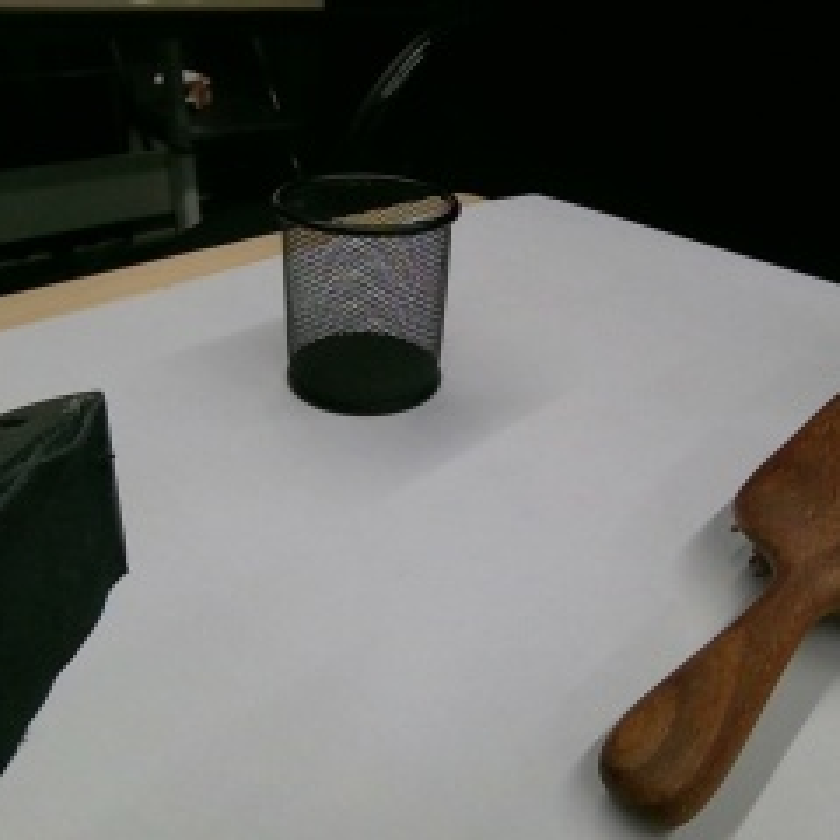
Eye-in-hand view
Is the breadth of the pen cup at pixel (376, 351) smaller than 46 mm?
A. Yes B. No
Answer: B.
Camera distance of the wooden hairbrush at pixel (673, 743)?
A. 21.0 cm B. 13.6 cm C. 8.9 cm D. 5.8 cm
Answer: A.
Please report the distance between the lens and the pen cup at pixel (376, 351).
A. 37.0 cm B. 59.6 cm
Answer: A.
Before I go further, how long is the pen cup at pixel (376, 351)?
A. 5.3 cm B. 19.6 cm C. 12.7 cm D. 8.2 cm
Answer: C.
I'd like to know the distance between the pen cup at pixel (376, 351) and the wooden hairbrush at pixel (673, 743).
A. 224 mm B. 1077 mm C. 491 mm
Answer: A.
